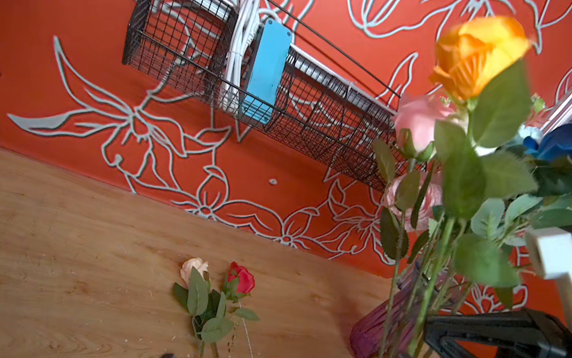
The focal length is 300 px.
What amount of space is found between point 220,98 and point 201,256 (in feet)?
0.978

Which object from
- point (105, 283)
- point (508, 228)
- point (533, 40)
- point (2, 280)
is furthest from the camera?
point (533, 40)

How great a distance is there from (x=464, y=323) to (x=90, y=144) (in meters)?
0.670

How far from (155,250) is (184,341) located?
175 millimetres

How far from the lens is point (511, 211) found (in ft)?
1.019

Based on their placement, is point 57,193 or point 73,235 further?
point 57,193

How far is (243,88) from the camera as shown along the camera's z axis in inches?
19.51

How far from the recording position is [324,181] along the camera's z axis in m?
0.767

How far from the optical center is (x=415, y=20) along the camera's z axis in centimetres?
61.6

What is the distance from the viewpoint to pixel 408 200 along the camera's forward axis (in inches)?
11.59

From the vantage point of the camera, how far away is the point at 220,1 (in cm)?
51.3

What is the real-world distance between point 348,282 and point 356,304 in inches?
2.80

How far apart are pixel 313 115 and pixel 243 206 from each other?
26.5 cm

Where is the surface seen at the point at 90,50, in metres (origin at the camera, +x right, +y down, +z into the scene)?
(-0.341, -0.208, 0.538)

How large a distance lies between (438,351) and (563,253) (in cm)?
11.5

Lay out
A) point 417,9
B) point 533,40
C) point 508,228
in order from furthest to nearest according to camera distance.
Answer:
point 533,40
point 417,9
point 508,228

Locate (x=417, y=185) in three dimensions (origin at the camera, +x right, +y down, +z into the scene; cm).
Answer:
(12.4, 0.6, 29.0)

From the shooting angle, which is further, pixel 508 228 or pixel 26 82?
pixel 26 82

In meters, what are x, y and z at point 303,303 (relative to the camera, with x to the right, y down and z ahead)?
(0.039, 0.256, 0.653)

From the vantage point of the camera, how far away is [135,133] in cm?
61.8

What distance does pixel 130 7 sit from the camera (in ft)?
1.700

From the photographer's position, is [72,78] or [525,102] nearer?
[525,102]

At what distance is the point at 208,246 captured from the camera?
25.04 inches
